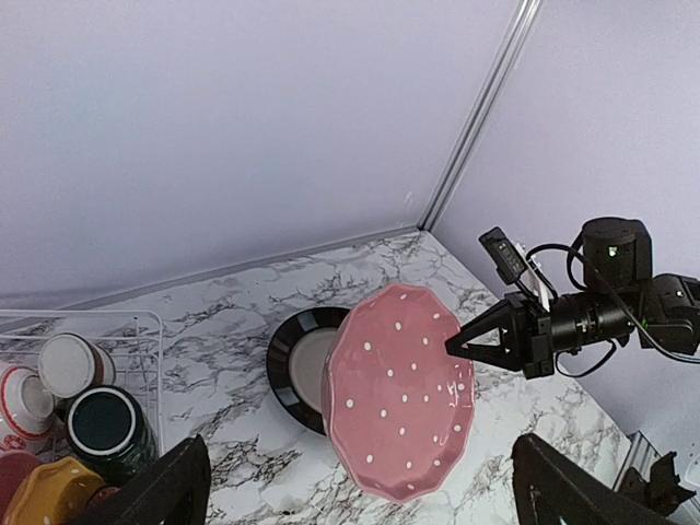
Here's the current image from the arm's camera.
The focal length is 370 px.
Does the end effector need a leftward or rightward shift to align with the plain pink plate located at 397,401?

right

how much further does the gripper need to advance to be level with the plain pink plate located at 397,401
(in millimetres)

182 mm

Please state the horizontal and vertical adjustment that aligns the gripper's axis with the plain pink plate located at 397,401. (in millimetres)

35 mm right and 154 mm down

